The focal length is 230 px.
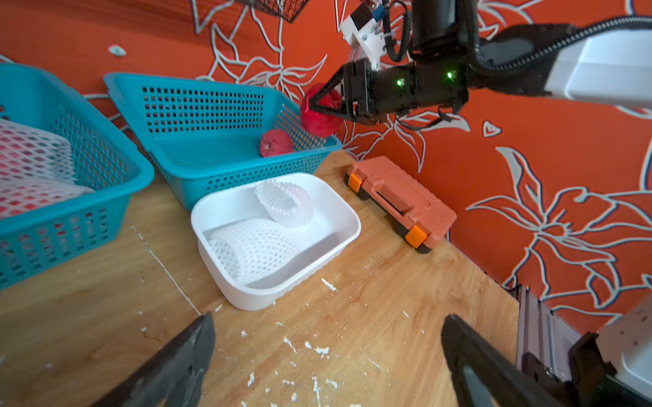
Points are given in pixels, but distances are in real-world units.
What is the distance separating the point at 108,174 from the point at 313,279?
0.990ft

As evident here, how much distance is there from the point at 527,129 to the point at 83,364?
2.615 feet

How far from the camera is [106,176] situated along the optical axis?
0.285m

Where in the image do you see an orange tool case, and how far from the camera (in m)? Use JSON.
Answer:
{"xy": [398, 201], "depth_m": 0.547}

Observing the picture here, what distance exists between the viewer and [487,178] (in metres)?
0.591

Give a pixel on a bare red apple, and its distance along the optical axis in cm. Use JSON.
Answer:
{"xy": [318, 117], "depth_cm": 34.8}

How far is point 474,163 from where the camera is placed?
23.71 inches

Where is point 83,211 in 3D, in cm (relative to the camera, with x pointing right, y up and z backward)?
(-23.6, -1.3, -21.8)

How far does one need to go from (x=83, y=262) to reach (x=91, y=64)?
0.297 metres

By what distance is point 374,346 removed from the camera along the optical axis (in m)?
0.322

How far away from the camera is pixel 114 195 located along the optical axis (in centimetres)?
21.9

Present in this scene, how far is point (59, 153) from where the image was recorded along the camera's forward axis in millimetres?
279

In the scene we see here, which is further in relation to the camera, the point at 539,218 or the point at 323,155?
the point at 539,218

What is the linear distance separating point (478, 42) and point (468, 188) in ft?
1.508

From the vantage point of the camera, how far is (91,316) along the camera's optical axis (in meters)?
0.230

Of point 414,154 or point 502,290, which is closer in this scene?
point 502,290

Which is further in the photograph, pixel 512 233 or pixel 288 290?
pixel 512 233

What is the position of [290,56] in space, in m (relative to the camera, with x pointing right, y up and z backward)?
(-0.102, 0.341, -0.592)

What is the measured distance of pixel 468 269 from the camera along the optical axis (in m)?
0.547
